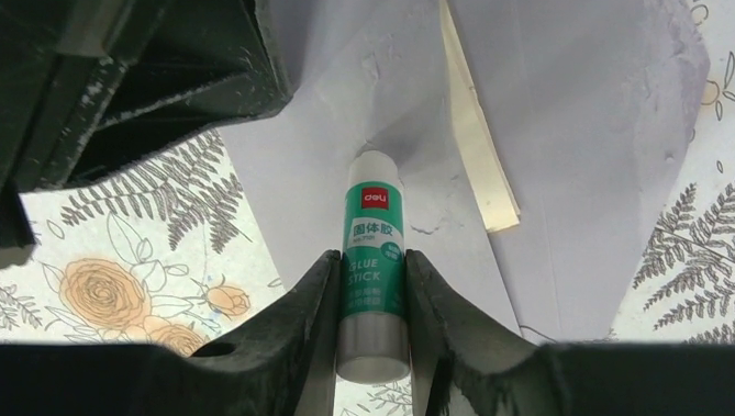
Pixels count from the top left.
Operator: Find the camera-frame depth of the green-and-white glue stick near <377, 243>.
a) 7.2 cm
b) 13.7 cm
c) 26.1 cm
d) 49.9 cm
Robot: b) 13.7 cm
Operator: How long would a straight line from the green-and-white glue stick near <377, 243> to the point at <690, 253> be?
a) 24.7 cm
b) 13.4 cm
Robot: b) 13.4 cm
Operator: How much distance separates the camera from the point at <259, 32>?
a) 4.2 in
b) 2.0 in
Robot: a) 4.2 in
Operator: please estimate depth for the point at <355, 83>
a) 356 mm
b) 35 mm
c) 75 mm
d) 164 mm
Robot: d) 164 mm
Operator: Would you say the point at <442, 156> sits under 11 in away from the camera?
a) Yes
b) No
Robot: a) Yes
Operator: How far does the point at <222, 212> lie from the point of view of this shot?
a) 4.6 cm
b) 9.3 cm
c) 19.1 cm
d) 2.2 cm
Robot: c) 19.1 cm
